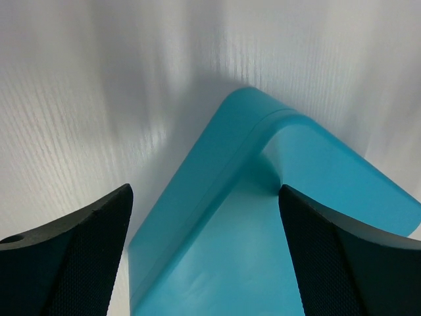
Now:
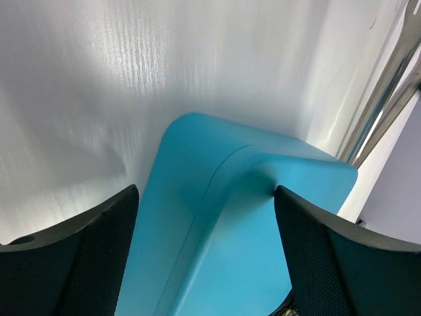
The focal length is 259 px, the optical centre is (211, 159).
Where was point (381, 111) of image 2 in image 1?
out of view
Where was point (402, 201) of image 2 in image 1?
out of view
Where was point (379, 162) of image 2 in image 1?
out of view
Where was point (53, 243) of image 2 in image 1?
on the gripper
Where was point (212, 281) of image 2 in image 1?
hidden
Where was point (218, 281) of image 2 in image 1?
hidden
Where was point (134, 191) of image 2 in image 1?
on the gripper
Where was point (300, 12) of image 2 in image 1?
out of view
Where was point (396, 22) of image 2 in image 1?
out of view
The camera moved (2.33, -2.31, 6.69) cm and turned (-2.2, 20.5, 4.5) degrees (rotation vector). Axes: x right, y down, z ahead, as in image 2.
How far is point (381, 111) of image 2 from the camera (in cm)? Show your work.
In image 1: out of view, so can't triangulate
Depth by eye ≈ 33.6 cm
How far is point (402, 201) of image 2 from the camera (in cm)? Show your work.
In image 1: out of view, so can't triangulate
Depth by eye ≈ 63.3 cm
